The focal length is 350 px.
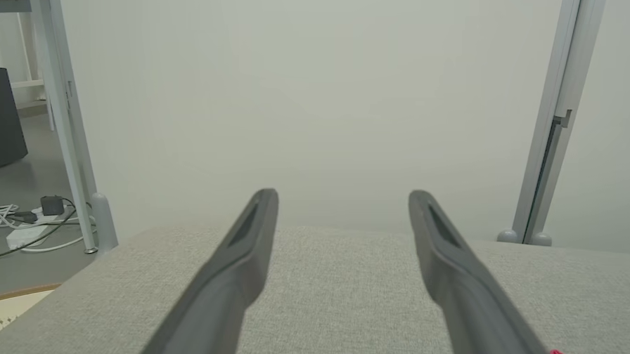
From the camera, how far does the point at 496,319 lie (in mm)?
61

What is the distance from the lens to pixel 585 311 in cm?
29.4

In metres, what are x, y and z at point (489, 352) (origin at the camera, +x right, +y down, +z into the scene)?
(0.031, 0.031, 0.058)

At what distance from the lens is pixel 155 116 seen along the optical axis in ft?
2.708

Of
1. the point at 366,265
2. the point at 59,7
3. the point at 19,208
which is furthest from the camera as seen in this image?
the point at 19,208

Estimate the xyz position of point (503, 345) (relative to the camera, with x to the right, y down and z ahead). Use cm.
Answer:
(3.3, 3.0, 5.7)

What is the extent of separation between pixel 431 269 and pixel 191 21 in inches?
30.75

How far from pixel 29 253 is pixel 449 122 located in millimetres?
1246

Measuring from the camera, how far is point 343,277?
36.5 centimetres

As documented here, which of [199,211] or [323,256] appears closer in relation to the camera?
[323,256]

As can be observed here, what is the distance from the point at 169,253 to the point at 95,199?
25.49 inches

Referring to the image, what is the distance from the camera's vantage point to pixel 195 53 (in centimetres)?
74.9

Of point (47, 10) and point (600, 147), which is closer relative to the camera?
point (600, 147)

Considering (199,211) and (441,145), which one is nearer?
(441,145)

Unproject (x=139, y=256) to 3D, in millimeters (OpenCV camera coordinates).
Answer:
(-213, 97, 444)

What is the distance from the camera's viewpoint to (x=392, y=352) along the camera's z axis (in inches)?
10.59

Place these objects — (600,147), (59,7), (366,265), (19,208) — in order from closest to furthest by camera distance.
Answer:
(366,265) → (600,147) → (59,7) → (19,208)

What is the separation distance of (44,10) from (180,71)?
406mm

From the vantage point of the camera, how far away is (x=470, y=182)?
695mm

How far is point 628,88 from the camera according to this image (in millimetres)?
561

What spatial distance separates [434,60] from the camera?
632 millimetres

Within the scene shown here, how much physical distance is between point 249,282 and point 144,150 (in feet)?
2.876

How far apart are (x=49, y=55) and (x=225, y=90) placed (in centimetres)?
49.5
